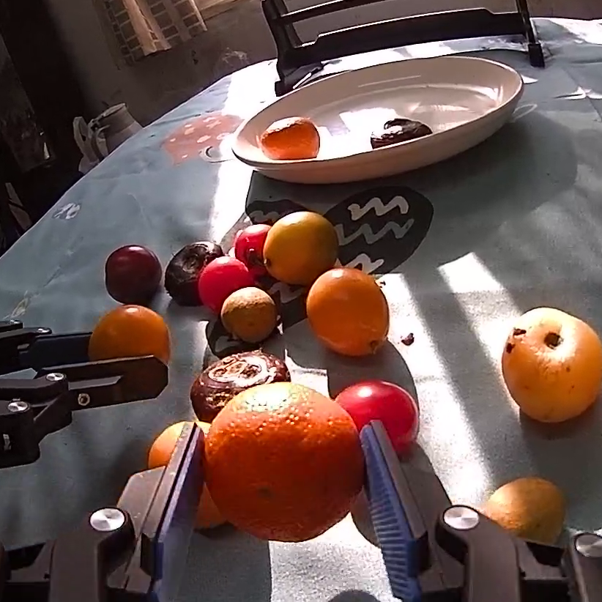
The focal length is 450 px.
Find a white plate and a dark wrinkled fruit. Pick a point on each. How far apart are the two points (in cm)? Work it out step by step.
White plate: pixel (465, 97), depth ≈ 35.0 cm
Dark wrinkled fruit: pixel (188, 263), depth ≈ 27.5 cm
Gap in the image plane ≈ 27.8 cm
Depth gap = 35.0 - 27.5 = 7.5 cm
Total distance = sqrt(gap in the image plane^2 + depth gap^2) = sqrt(27.8^2 + 7.5^2) = 28.8 cm
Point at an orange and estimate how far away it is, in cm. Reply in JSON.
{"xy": [285, 468], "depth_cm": 10.1}
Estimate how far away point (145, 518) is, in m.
0.079
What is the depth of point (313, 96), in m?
0.440
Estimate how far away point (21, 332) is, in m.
0.192
